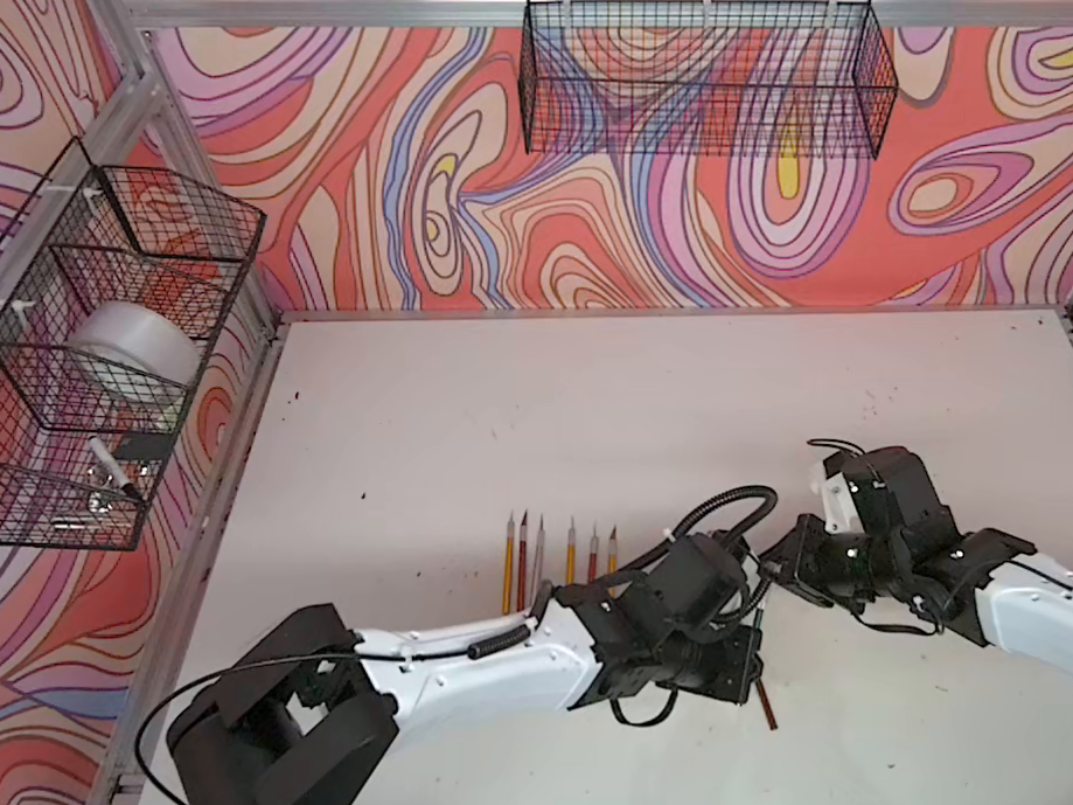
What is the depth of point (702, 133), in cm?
106.4
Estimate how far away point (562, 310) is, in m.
1.262
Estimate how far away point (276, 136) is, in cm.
104.4
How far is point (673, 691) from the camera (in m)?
0.737
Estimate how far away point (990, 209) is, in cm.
114.5
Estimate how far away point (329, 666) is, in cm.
48.8
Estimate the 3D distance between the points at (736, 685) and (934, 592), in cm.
19.4
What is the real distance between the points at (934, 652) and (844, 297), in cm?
54.3
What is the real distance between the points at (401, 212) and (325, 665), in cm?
77.0
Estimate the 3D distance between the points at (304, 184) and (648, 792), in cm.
83.5
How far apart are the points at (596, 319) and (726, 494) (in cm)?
62.9
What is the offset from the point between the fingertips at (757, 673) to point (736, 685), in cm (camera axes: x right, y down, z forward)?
-3.2, -2.2, -9.9
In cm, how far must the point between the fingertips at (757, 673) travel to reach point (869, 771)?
15.0
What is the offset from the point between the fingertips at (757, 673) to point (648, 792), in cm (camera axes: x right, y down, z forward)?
-10.6, 11.1, -1.1
